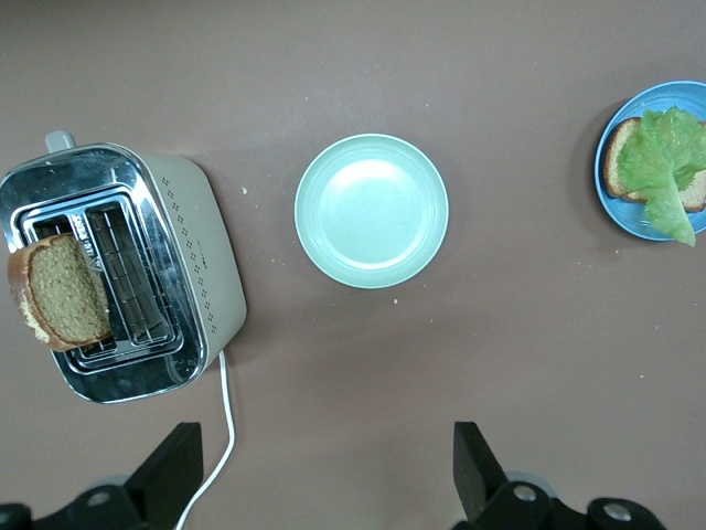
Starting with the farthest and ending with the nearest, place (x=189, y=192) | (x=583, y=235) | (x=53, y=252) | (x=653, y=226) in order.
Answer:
1. (x=583, y=235)
2. (x=653, y=226)
3. (x=189, y=192)
4. (x=53, y=252)

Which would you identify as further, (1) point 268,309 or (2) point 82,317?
(1) point 268,309

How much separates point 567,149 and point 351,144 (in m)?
0.286

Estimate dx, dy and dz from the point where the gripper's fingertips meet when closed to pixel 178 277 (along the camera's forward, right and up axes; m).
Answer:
(0.244, -0.160, 0.055)

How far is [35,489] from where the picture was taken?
0.645m

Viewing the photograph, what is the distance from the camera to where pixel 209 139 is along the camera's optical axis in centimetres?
55.6

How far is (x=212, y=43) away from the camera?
0.535 m

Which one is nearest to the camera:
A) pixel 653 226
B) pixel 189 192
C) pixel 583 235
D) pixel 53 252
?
pixel 53 252

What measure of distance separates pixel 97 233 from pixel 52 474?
46.9 cm

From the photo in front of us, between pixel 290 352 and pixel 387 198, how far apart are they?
0.255 m

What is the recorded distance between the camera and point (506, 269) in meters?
0.588

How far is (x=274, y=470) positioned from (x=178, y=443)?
0.570 m

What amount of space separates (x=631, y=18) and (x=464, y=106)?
23.2 centimetres

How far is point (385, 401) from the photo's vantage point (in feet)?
2.035

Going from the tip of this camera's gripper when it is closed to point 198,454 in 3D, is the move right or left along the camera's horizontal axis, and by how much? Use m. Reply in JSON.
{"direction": "left", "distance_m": 0.045}

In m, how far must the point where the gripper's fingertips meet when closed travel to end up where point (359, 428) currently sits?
0.495

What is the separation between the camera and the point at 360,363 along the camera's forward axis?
2.002ft

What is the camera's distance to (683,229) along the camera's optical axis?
507 mm

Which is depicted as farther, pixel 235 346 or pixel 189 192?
pixel 235 346

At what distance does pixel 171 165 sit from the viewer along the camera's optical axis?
45.8 centimetres

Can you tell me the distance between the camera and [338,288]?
59.1 cm

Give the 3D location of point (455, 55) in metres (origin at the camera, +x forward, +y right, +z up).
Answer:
(0.539, 0.125, 0.271)

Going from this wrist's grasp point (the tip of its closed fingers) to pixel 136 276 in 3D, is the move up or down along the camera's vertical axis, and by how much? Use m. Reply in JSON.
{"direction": "up", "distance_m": 0.055}

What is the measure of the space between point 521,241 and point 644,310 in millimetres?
208

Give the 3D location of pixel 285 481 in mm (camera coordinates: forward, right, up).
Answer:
(643, -108, -321)

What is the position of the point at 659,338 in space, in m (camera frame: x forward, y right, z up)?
(0.606, 0.433, -0.098)

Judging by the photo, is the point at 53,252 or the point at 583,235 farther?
the point at 583,235
